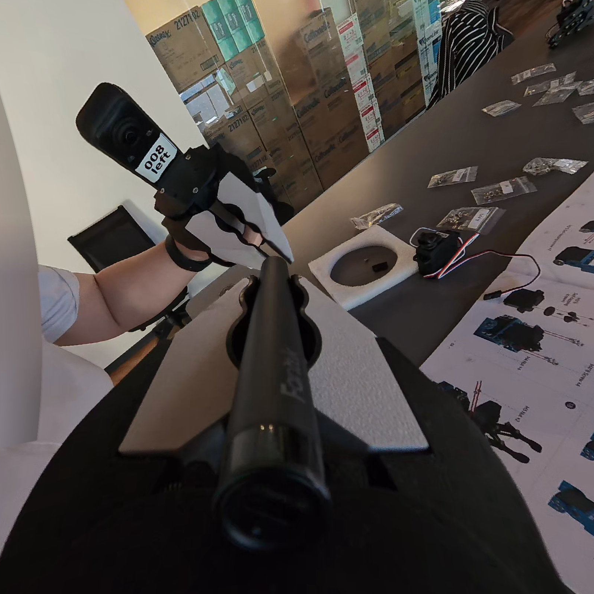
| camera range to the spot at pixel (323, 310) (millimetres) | 109 |
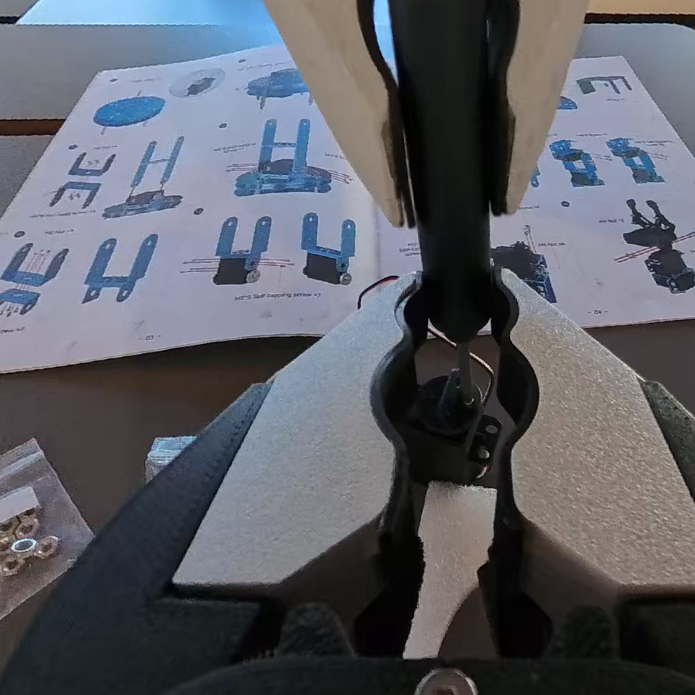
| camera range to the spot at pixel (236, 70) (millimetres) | 413 |
